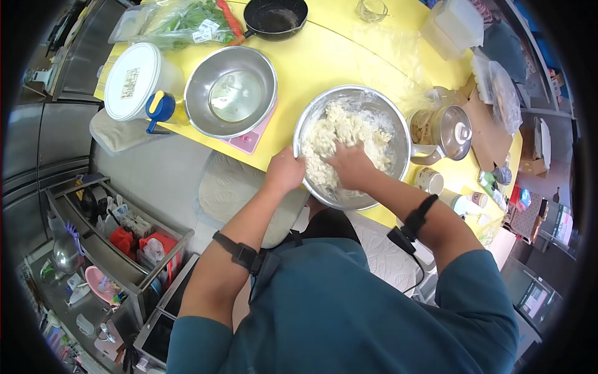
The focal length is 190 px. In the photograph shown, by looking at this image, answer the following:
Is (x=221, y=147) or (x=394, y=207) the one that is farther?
(x=221, y=147)

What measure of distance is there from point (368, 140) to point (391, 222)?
291 mm

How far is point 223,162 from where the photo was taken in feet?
2.24

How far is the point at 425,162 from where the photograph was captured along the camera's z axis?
0.44 meters

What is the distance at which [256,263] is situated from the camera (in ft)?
1.00

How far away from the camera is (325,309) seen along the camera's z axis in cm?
19.4

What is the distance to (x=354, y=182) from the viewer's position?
43.4 centimetres

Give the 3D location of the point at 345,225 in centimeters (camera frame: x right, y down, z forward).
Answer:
(19.7, 15.1, 71.9)

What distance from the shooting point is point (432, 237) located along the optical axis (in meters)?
0.27

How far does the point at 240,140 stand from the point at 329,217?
0.49 m

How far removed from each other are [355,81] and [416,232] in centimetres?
46.4

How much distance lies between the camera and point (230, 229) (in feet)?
1.02

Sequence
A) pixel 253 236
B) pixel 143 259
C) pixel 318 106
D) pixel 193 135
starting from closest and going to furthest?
pixel 253 236
pixel 318 106
pixel 193 135
pixel 143 259

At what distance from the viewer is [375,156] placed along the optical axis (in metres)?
0.54

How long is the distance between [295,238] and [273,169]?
9.26 inches

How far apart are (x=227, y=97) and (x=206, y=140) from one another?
5.68 inches

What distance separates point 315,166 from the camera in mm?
481

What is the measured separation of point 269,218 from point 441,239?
31.4 cm

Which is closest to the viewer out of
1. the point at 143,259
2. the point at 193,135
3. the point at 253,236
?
the point at 253,236

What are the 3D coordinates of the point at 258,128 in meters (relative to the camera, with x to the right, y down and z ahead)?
(-0.098, -0.156, 0.493)

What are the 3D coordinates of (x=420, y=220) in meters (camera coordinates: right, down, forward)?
(0.229, 0.062, 0.290)

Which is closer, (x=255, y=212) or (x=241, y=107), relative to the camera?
(x=255, y=212)

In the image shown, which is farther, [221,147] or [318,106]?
[221,147]
